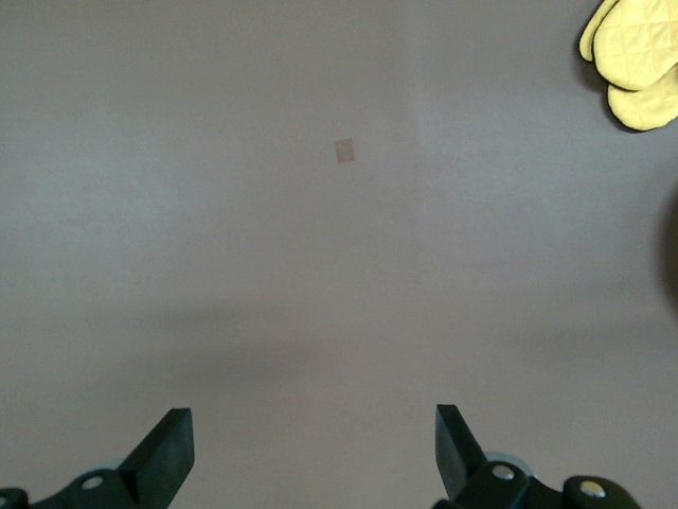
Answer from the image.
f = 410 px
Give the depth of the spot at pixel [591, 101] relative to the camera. 536 mm
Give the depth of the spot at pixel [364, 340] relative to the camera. 572 mm
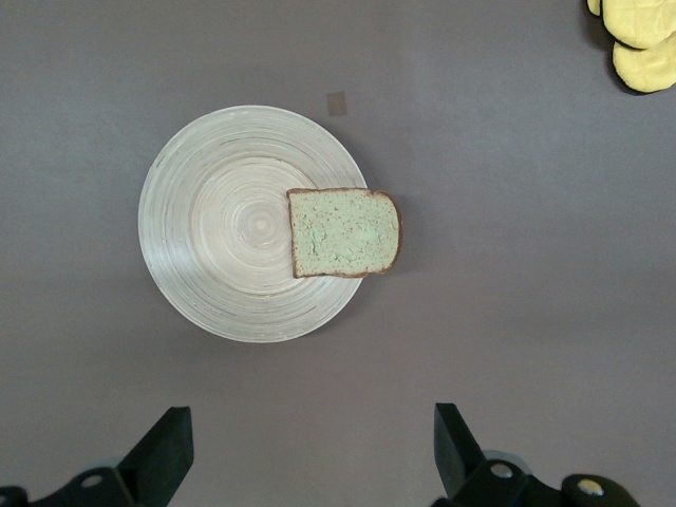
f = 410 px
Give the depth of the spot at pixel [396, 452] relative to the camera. 605 mm
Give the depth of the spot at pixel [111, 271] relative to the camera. 567 mm
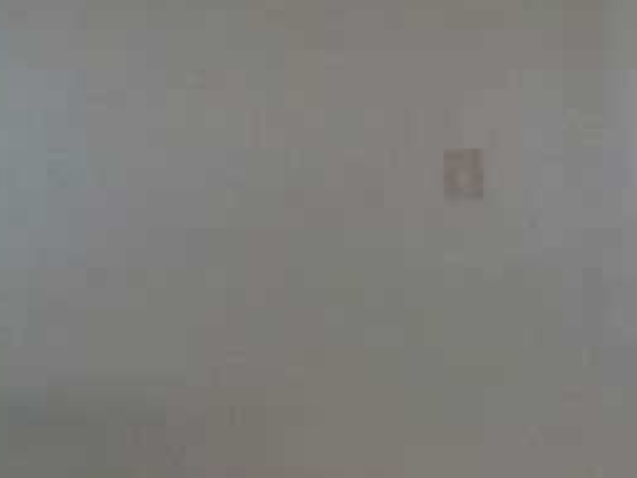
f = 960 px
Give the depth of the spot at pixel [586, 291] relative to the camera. 572 mm
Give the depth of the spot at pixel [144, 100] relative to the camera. 606 mm
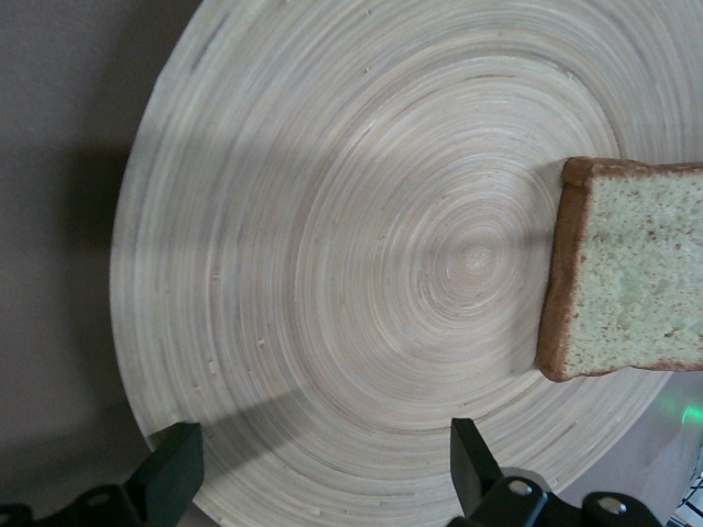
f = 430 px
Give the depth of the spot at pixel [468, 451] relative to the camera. 125 mm
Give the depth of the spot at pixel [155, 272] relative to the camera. 127 mm
